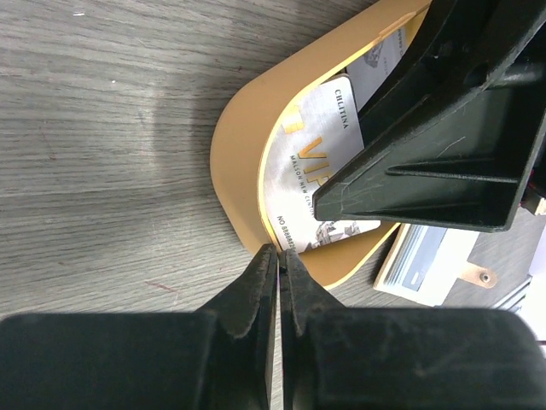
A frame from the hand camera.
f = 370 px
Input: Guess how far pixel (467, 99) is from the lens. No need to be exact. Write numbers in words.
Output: Twelve centimetres.
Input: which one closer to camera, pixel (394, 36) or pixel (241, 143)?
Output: Pixel (241, 143).
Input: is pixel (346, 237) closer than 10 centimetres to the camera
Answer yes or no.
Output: No.
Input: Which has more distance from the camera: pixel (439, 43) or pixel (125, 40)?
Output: Pixel (439, 43).
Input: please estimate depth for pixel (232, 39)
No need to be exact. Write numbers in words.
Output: Fifteen centimetres.
